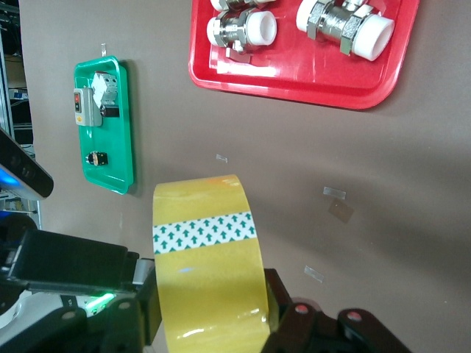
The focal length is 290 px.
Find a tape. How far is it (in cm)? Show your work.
Location: (205, 273)
Edges: (156, 274), (261, 261)
Apparent size = sqrt((261 - 156)^2 + (274 - 261)^2) = 106 px
Actual size: about 4.9 cm
Depth = focal length * actual size / apparent size = 290 * 4.9 / 106 = 13.4 cm
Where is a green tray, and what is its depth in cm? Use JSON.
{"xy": [121, 173], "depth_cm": 76.0}
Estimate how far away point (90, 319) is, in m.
0.11
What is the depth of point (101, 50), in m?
0.74
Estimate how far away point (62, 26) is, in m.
0.87
